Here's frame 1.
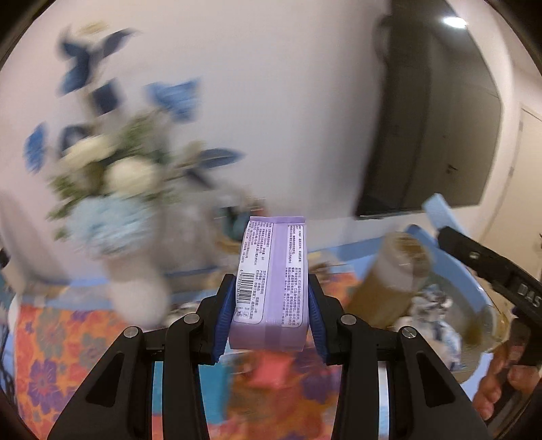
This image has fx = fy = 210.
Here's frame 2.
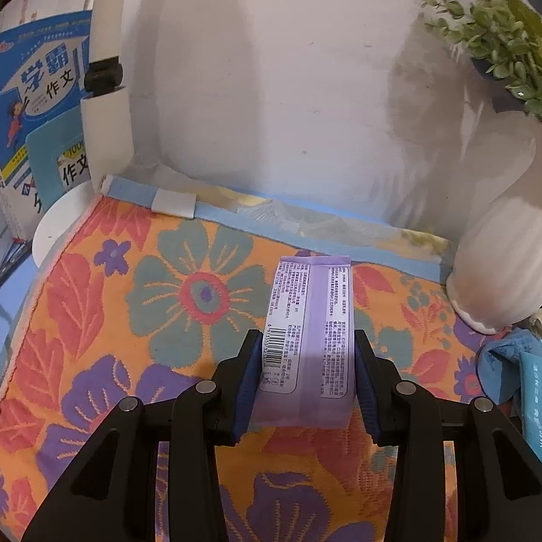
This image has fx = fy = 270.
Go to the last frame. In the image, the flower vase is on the right.
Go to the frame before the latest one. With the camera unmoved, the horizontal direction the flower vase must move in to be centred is right.
